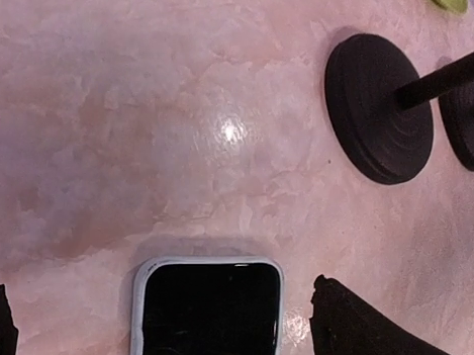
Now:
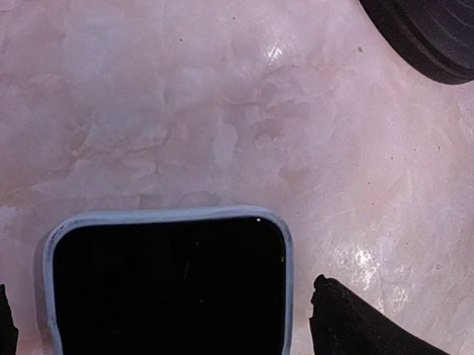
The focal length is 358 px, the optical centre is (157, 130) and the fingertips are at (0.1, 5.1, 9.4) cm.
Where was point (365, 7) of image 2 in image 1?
[336, 132]
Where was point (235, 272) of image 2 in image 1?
[252, 296]
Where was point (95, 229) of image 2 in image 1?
[172, 266]
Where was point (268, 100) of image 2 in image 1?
[272, 192]
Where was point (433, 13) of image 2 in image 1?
[379, 137]
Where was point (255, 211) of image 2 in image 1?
[263, 260]
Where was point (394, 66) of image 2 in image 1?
[350, 172]
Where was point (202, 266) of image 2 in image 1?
[233, 291]
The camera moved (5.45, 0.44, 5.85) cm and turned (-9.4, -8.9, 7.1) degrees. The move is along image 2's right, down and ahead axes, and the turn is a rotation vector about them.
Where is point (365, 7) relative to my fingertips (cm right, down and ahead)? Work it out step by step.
Match in image 1: (336, 132)
Lens distortion: too large to triangulate
Depth ≈ 12.6 cm
Right of the camera ≈ 8.7 cm
Down from the camera ≈ -5.1 cm
Offset = (right, down, depth) - fingertips = (8.7, -5.1, 12.6) - (0.1, 5.1, 9.4) = (8.6, -10.2, 3.2) cm
Between the fingers? no
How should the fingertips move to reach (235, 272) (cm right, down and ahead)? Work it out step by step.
Match in image 1: (252, 296)
Lens distortion: too large to triangulate
Depth ≈ 9.8 cm
Right of the camera ≈ 2.3 cm
Down from the camera ≈ 4.2 cm
Offset = (right, down, depth) - fingertips = (2.3, 4.2, 9.8) - (0.1, 5.1, 9.4) = (2.2, -0.9, 0.4) cm
Between the fingers? maybe
